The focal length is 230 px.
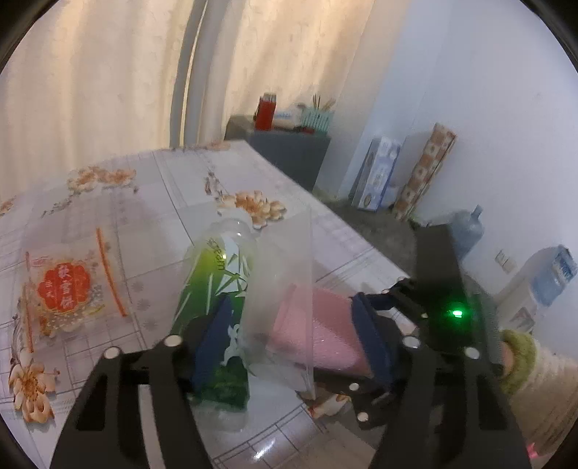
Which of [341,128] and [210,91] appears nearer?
[210,91]

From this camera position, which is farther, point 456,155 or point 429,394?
point 456,155

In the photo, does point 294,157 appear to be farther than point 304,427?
Yes

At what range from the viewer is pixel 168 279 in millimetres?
220

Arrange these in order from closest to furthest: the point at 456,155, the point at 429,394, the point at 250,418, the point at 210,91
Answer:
the point at 429,394 → the point at 250,418 → the point at 210,91 → the point at 456,155

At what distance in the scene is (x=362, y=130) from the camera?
120.7 cm

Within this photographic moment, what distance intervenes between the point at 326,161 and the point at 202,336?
149.4 cm

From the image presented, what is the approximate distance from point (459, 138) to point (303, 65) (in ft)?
3.79

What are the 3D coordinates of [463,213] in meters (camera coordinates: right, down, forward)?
(1.170, -0.156, 1.175)

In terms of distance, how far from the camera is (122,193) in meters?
0.30

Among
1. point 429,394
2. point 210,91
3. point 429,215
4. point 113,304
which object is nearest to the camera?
point 429,394

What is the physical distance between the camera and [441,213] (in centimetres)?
139.9

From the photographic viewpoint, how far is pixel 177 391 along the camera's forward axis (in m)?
0.05

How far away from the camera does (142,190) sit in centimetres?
32.3

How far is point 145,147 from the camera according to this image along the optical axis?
82.7 centimetres

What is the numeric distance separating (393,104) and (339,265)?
1.34m

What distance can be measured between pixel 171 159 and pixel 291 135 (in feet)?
2.52

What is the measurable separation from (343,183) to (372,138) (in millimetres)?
362

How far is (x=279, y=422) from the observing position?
0.464 feet

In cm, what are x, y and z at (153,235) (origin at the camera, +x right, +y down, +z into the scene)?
(-17.8, -0.1, 26.0)

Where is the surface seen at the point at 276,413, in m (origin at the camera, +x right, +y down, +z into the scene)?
(-0.011, 0.152, 0.148)

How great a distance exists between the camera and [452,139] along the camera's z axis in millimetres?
1107

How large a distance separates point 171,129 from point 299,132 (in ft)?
2.15
